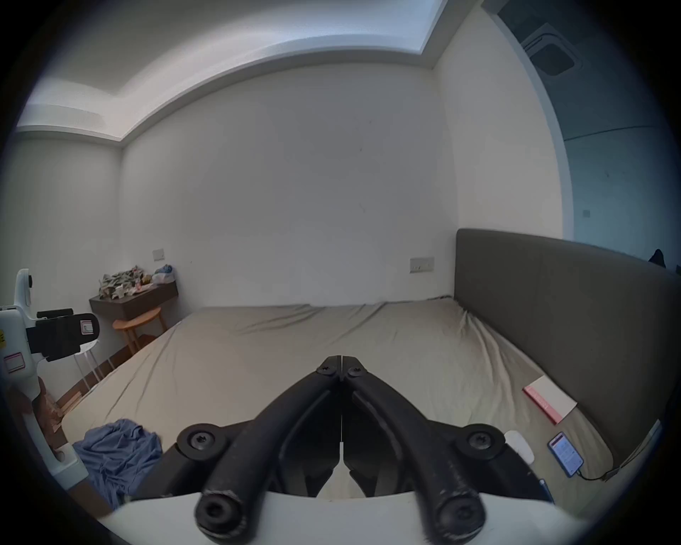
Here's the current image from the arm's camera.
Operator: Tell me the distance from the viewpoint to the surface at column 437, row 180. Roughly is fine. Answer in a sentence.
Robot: The distance between the lens and the surface at column 437, row 180 is 4 ft.
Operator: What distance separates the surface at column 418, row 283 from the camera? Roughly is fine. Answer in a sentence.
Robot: The distance from the camera to the surface at column 418, row 283 is 4 ft.
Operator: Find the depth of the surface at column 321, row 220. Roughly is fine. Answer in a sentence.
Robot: The scene depth at the surface at column 321, row 220 is 4 ft.
